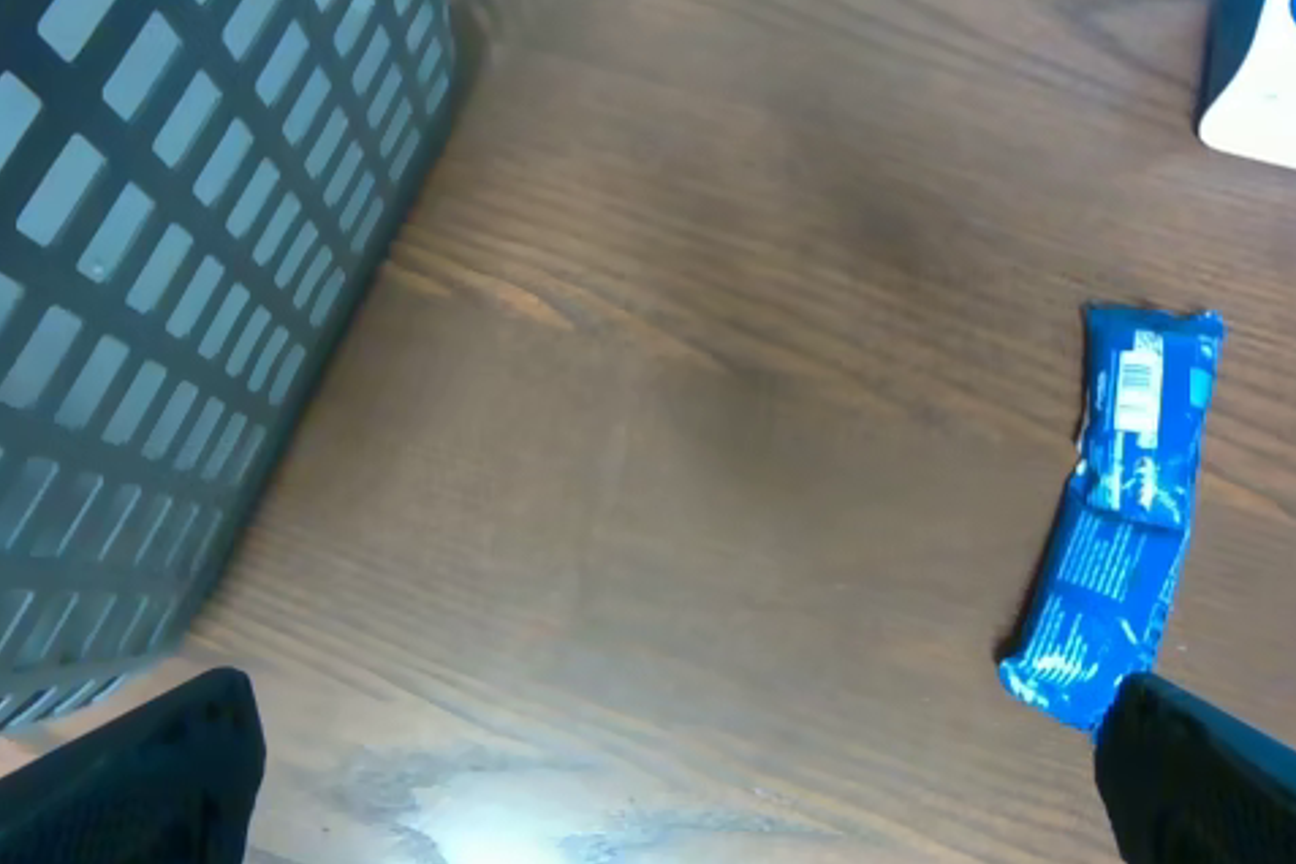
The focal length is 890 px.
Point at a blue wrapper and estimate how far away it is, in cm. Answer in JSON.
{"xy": [1123, 525], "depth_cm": 37.5}
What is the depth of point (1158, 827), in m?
0.09
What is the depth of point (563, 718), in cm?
37.6
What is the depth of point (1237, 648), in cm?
38.5
